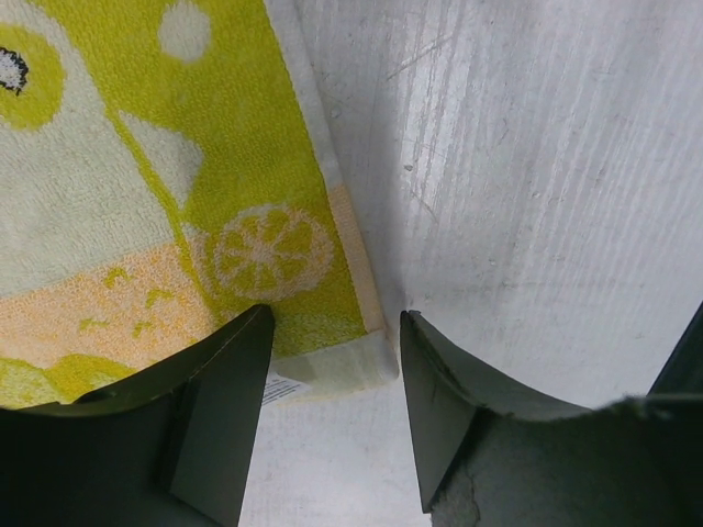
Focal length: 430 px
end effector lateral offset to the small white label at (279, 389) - left by 2 centimetres
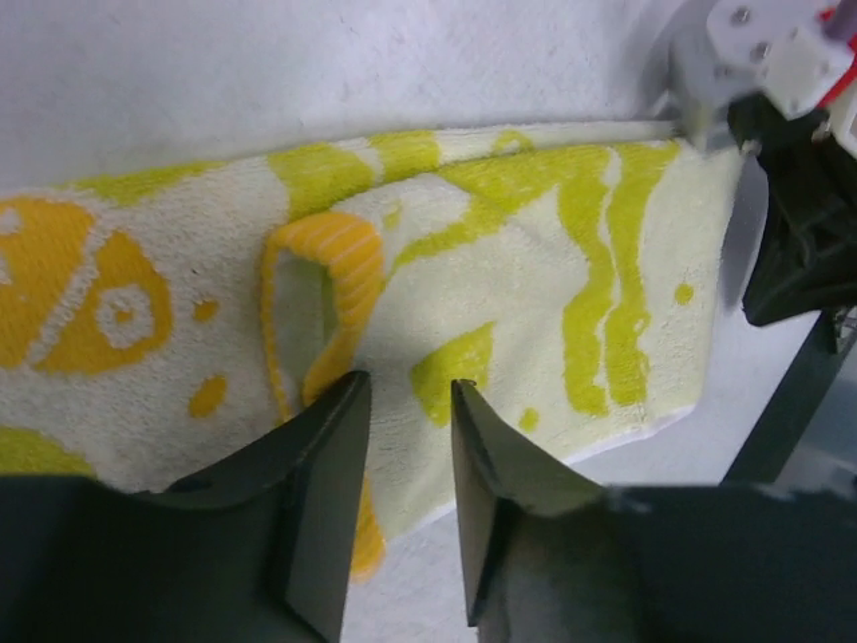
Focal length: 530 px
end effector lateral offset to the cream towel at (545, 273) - right by 4 centimetres
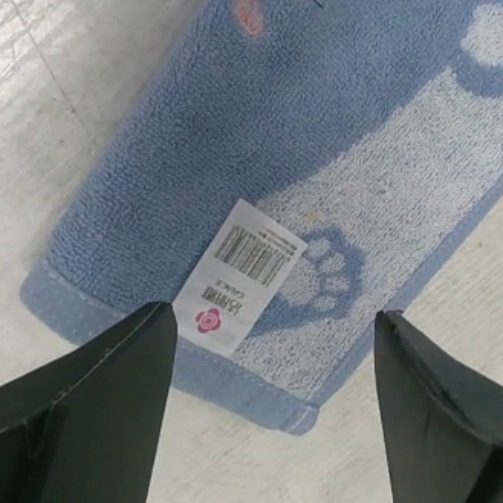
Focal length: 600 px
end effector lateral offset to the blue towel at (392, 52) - right by 4 centimetres
